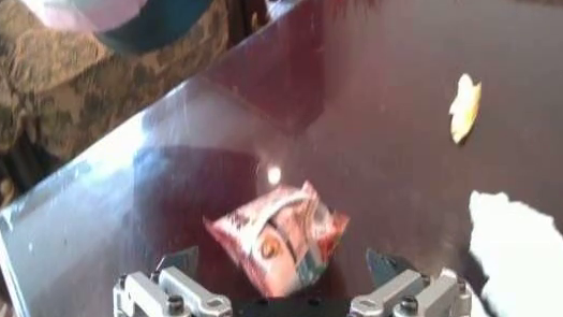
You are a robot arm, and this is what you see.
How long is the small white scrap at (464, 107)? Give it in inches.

Probably 2.7 inches.

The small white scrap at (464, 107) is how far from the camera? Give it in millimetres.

Estimated at 393 millimetres.

